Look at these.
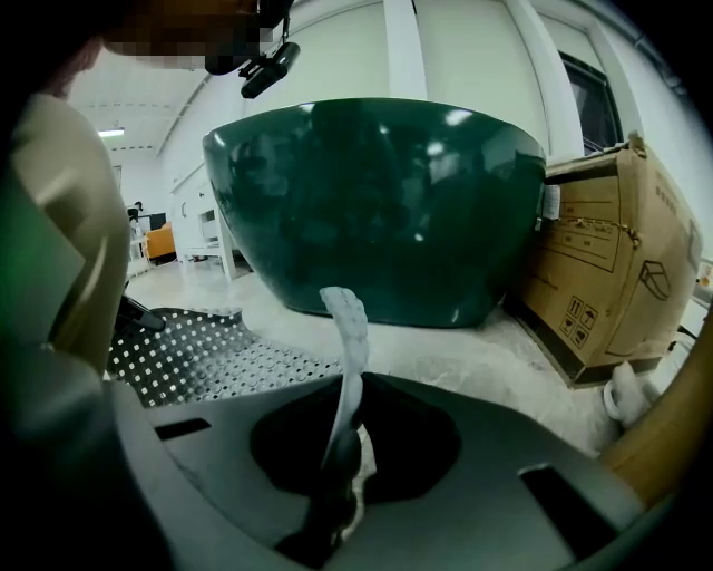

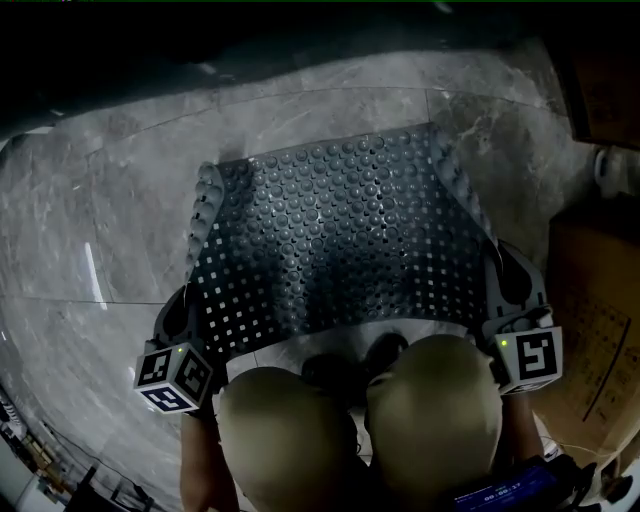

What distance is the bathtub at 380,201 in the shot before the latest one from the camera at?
0.275 metres.
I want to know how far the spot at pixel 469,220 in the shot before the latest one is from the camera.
0.267 metres.
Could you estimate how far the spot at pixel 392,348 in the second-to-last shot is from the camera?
0.376 metres.
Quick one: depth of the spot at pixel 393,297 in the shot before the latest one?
0.394 metres.
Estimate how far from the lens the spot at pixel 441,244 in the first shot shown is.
0.303 metres.
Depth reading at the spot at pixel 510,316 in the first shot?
0.492 metres.
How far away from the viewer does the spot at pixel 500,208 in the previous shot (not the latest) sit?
0.244 metres.
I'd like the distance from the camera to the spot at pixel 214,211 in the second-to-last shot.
0.714 metres.
